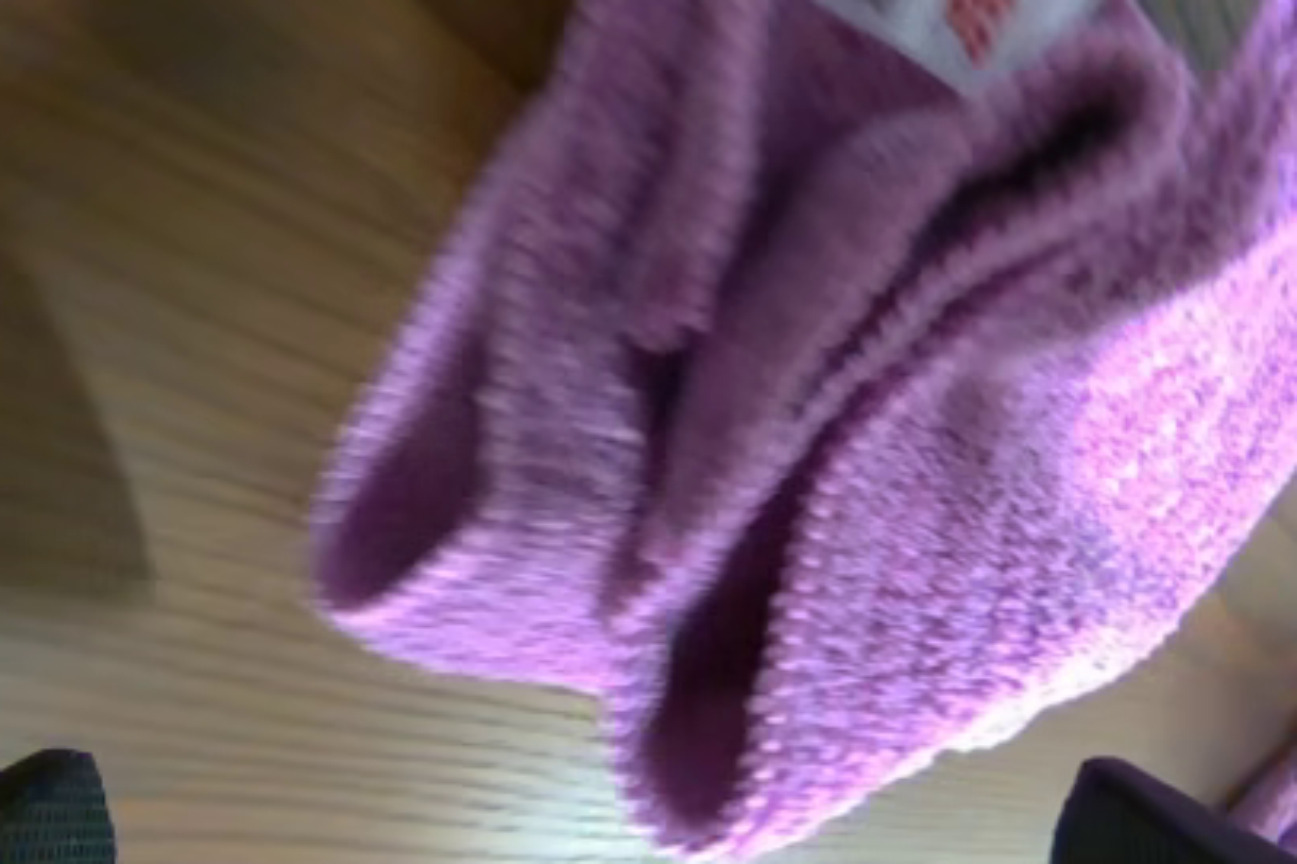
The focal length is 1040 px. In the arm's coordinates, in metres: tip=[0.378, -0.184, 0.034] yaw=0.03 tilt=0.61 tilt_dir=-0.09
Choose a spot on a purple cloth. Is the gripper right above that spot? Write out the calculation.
Purple cloth: pixel (877, 361)
Where the gripper would land: (440, 666)
Offset right in the image ~ 0.038 m
Offset up in the image ~ 0.035 m
Image right, in the arm's axes = (cos(yaw), sin(yaw)) = (cos(0.03), sin(0.03)) = (1.000, 0.030)
Image up, in the arm's axes = (-sin(yaw), cos(yaw)) = (-0.030, 1.000)
Move = offset right * image right + offset up * image up = 0.038 * (1.000, 0.030) + 0.035 * (-0.030, 1.000) = (0.037, 0.036) m
New position = tip + move = (0.378, -0.184) + (0.037, 0.036) = (0.415, -0.148) m
Length of the move = sqrt(0.037**2 + 0.036**2) = 0.052 m
Lined up (within 0.02 m)? 0.052 >= 0.02, so no
